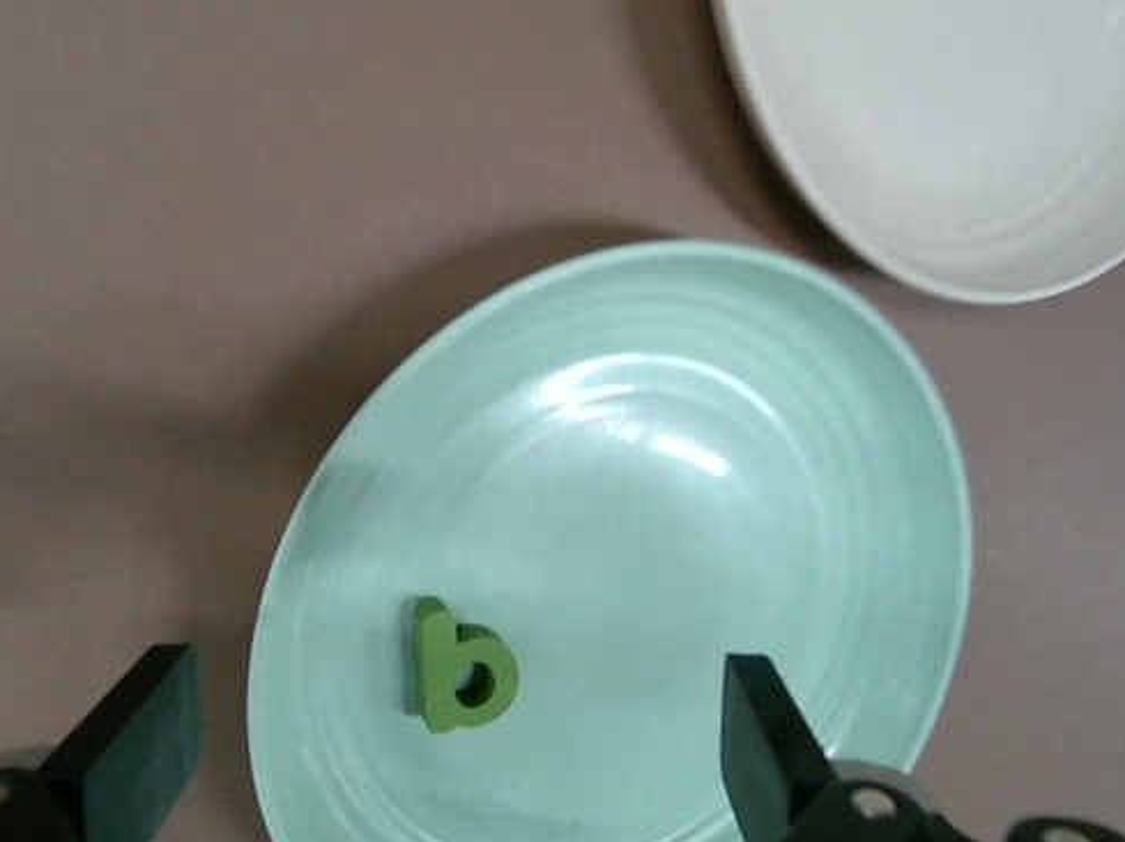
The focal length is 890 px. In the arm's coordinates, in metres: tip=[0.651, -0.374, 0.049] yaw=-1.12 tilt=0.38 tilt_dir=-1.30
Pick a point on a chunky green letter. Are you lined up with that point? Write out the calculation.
Chunky green letter: at (461, 668)
Where the gripper would land: (394, 590)
Offset right in the image ≈ 0.013 m
Offset up in the image ≈ -0.019 m
Image right, in the arm's axes = (cos(yaw), sin(yaw)) = (cos(-1.12), sin(-1.12)) = (0.436, -0.900)
Image up, in the arm's axes = (-sin(yaw), cos(yaw)) = (0.900, 0.436)
Move = offset right × image right + offset up × image up = 0.013 × (0.436, -0.900) + (-0.019) × (0.900, 0.436) = (-0.011, -0.020) m
Target = tip + move = (0.651, -0.374) + (-0.011, -0.020) = (0.640, -0.394) m
Length of the move = √((-0.011)² + (-0.020)²) = 0.023 m
Lined up (within 0.02 m)? 0.023 ≥ 0.02, so no
